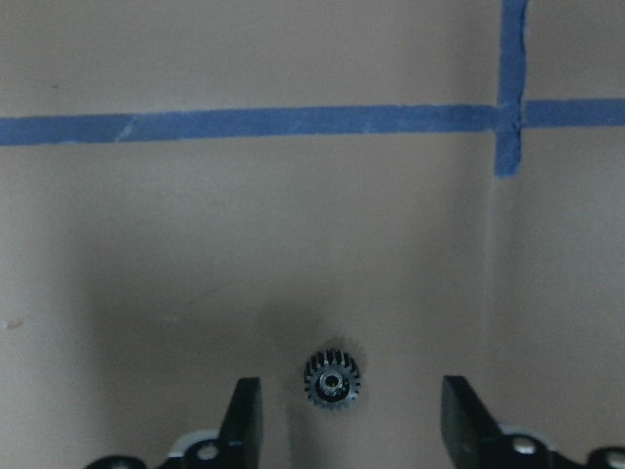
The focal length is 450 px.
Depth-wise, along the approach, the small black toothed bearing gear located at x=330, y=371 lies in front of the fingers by 17 millimetres.
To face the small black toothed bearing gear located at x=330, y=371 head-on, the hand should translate 6 millimetres to the left and 3 millimetres up.
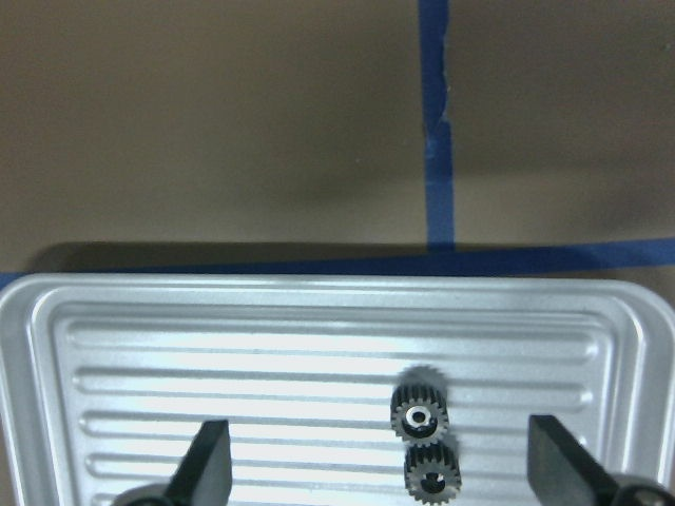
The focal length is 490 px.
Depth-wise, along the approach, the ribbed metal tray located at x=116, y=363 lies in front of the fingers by 41 millimetres.
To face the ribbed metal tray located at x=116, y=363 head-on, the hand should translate 104 millimetres to the left and 10 millimetres up.
